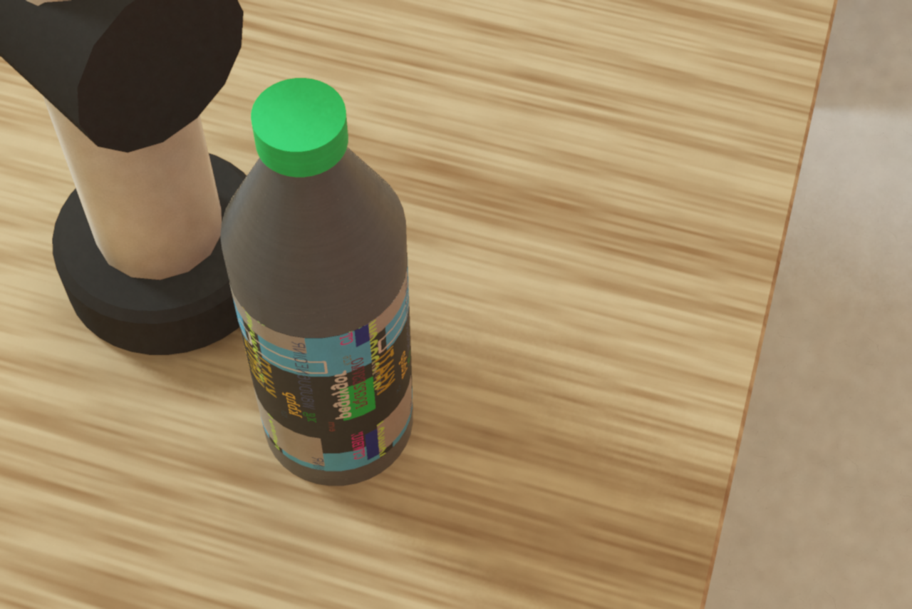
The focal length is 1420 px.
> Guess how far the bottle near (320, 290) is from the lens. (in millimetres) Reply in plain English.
The scene depth at the bottle near (320, 290) is 480 millimeters.
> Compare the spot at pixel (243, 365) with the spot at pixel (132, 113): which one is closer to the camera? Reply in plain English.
Checking the spot at pixel (243, 365) against the spot at pixel (132, 113), the one with less depth is the spot at pixel (132, 113).
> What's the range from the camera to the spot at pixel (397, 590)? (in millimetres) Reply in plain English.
The scene depth at the spot at pixel (397, 590) is 581 millimeters.
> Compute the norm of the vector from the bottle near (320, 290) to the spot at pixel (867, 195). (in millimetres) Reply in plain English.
A string stretched from the bottle near (320, 290) to the spot at pixel (867, 195) would measure 1312 millimeters.
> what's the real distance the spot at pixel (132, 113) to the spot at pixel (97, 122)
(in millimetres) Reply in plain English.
The spot at pixel (132, 113) and the spot at pixel (97, 122) sit about 15 millimeters from each other.
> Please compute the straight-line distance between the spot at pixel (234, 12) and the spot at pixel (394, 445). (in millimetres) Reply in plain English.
Straight-line distance, the spot at pixel (234, 12) to the spot at pixel (394, 445): 194 millimeters.
